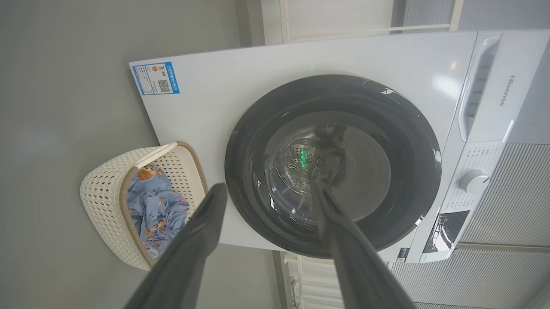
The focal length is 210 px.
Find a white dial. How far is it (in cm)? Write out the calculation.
Position in the image: (472, 181)
Endpoints: (466, 192), (481, 171)
Apparent size = √((481 − 466)² + (192 − 171)²) = 26 px
Actual size ≈ 5.2 cm
Distance = focal length × actual size / apparent size = 210 × 5.2 / 26 = 42.0 cm
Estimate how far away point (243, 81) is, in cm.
43.6
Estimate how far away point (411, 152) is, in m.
0.413
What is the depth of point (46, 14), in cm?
32.8
